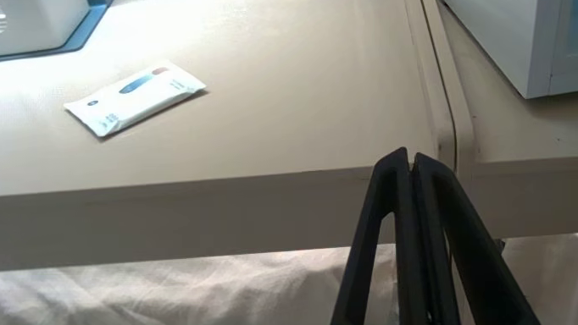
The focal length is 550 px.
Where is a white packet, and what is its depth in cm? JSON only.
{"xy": [161, 86], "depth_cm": 59.4}
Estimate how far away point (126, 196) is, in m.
0.481
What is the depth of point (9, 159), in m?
0.523
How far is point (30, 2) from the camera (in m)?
0.674
